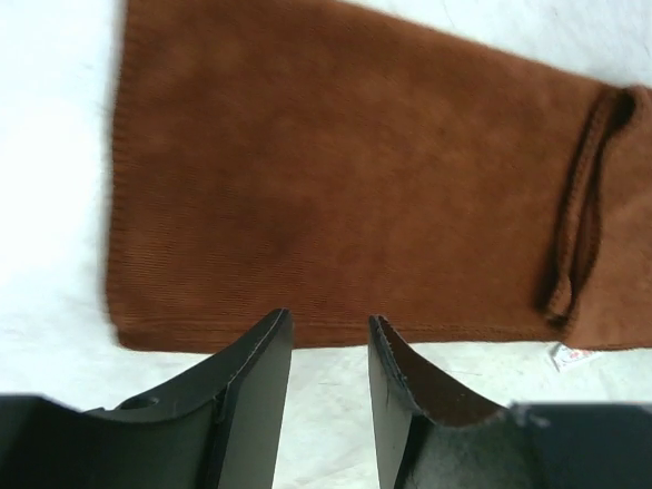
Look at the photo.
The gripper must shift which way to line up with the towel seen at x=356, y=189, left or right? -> right
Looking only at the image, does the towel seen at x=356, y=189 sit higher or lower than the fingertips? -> higher
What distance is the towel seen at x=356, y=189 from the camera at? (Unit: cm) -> 20.4
